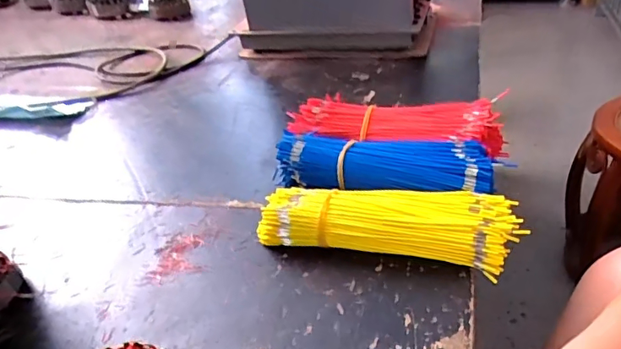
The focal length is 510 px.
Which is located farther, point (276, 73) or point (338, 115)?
point (276, 73)

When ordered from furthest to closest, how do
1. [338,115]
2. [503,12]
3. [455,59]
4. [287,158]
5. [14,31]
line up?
[503,12] → [14,31] → [455,59] → [338,115] → [287,158]

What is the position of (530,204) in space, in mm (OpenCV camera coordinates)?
(656, 88, 1425)

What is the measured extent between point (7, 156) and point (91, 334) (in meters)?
0.43

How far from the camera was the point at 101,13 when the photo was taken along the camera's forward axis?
1.30 meters

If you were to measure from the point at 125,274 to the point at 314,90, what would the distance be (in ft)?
1.45

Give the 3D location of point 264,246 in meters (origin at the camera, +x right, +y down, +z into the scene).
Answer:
(-0.044, 0.075, 0.532)

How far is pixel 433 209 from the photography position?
470 millimetres

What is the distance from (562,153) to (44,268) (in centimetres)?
149.5

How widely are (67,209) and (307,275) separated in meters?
0.32

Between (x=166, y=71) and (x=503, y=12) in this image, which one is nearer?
(x=166, y=71)

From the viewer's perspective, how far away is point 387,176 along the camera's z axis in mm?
534

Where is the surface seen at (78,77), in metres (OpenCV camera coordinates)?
(-0.399, -0.167, 1.008)

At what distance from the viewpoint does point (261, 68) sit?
3.126ft

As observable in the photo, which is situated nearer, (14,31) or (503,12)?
(14,31)

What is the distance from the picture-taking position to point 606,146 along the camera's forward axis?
3.010 feet

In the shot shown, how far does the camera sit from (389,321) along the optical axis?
42.1cm

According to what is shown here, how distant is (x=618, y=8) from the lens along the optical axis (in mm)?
1940

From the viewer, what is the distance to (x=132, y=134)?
769 millimetres

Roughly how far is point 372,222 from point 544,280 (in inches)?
32.17

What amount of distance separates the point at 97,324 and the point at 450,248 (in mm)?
329

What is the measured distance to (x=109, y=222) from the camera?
24.23 inches

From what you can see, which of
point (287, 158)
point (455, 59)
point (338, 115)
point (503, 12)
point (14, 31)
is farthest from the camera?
point (503, 12)
